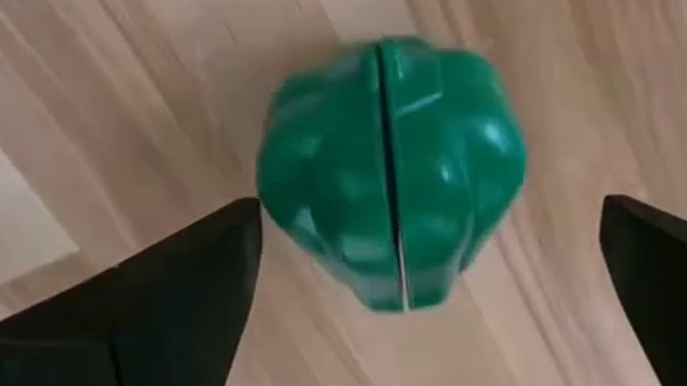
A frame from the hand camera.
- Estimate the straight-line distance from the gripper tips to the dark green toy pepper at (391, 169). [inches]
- approx 1.0 inches
